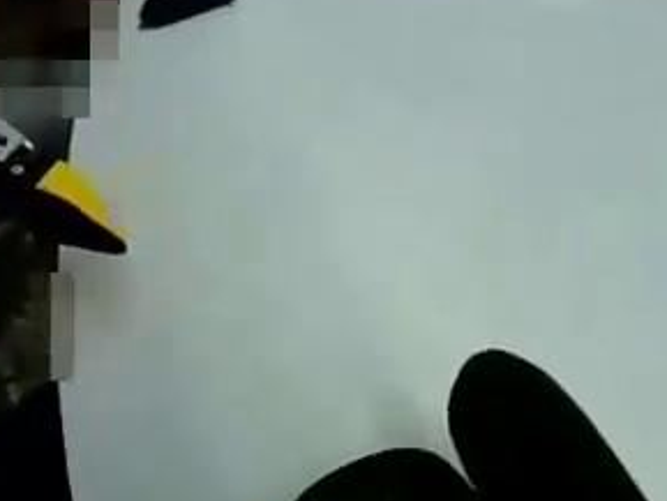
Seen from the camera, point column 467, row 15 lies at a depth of 36.4 cm.
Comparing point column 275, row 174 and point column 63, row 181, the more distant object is point column 275, row 174.
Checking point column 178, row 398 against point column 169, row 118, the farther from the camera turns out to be point column 169, row 118.
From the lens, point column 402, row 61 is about 31.2 cm away.
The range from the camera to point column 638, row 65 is 30.4 cm.
